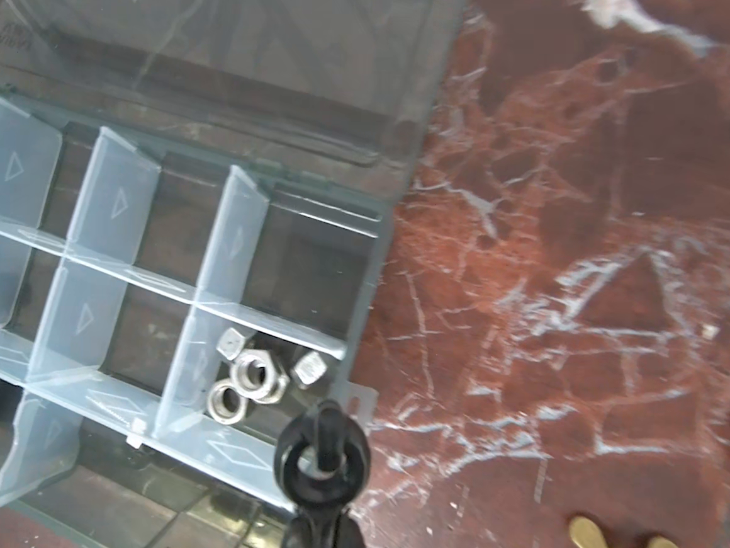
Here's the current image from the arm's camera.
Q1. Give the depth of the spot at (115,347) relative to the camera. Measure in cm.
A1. 24.7 cm

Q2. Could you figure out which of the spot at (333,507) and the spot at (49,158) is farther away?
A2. the spot at (49,158)

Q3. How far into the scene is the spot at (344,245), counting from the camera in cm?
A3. 24.3 cm

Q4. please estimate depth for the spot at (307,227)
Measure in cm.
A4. 24.5 cm

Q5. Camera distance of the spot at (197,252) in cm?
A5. 24.9 cm

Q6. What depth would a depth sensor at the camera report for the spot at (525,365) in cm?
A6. 23.5 cm

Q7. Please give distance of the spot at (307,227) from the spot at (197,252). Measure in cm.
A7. 6.9 cm

